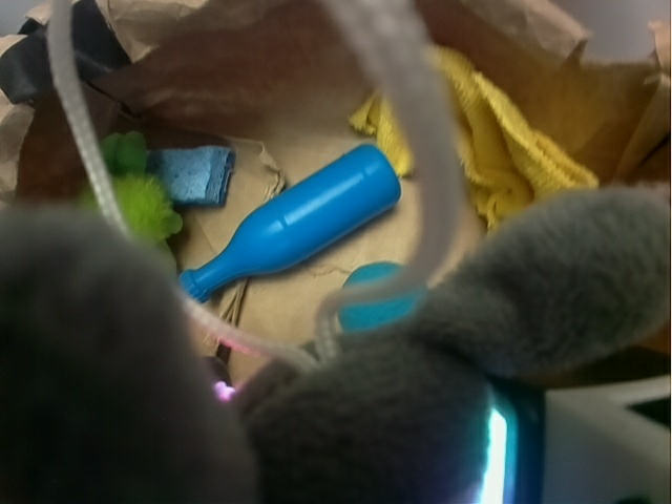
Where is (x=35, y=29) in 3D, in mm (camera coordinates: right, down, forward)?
(-86, -69, 92)

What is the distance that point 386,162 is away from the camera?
160mm

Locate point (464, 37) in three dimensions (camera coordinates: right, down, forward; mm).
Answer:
(52, -78, 118)

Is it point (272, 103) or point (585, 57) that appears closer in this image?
point (585, 57)

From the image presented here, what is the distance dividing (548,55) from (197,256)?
0.571ft

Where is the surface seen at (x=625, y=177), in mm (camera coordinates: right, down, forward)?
(101, -26, 106)

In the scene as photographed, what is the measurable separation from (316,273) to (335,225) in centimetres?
3.4

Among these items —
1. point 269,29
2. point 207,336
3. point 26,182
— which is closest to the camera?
point 26,182

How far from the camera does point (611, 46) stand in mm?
185

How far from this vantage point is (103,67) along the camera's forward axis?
10.1cm

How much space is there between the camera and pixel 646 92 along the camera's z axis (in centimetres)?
7.7

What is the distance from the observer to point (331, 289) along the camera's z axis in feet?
0.598

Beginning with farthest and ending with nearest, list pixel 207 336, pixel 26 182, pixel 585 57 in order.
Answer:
pixel 207 336
pixel 26 182
pixel 585 57

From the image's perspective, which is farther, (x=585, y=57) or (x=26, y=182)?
(x=26, y=182)

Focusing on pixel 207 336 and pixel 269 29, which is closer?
pixel 269 29

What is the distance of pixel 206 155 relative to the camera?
174 mm

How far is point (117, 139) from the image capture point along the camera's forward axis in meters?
0.153

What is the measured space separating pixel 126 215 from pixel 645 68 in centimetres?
18.3

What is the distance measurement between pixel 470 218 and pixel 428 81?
74 millimetres

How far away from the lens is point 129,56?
10.5 cm

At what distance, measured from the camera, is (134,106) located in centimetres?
17.9

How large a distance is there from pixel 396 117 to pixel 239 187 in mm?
89

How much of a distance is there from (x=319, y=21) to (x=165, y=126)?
107 mm
